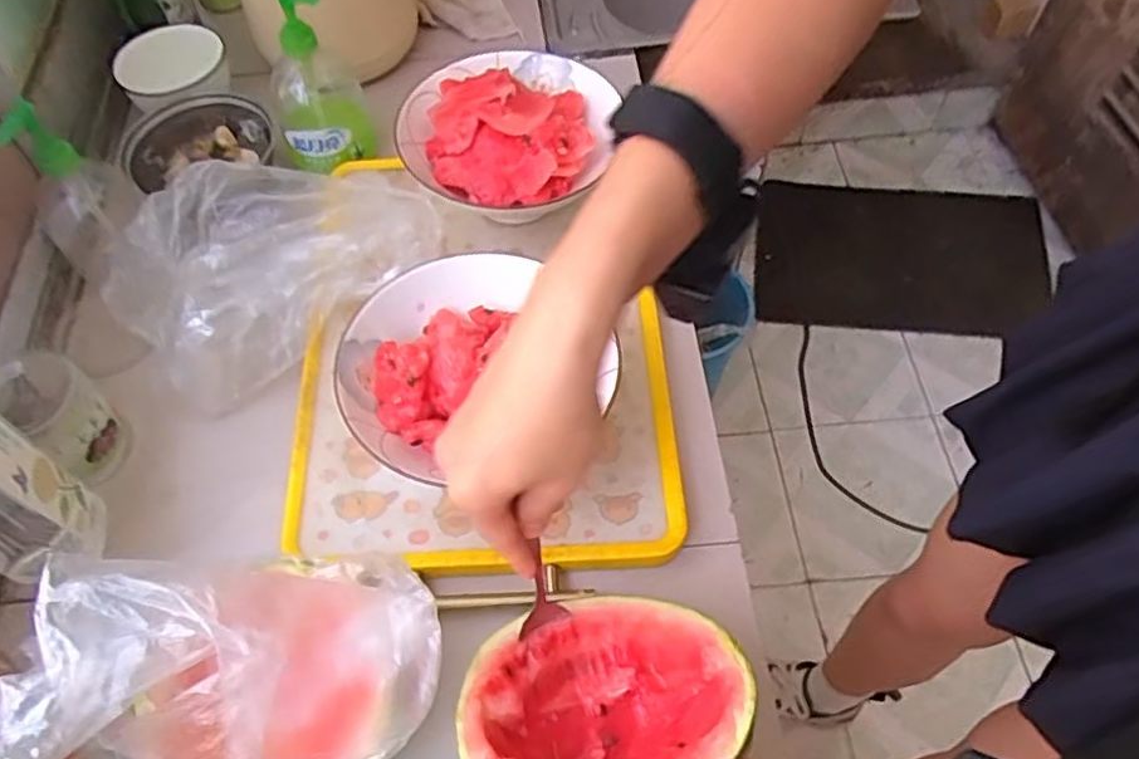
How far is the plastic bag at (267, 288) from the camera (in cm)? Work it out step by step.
Edge pixels: (168, 382), (414, 189)
True size ≈ 25.5 cm
Size in pixels = √((414 − 168)² + (382 − 189)²) = 313 px
Focal length ≈ 750 px
Distance = focal length × true size / size in pixels = 750 × 25.5 / 313 = 61.1 cm
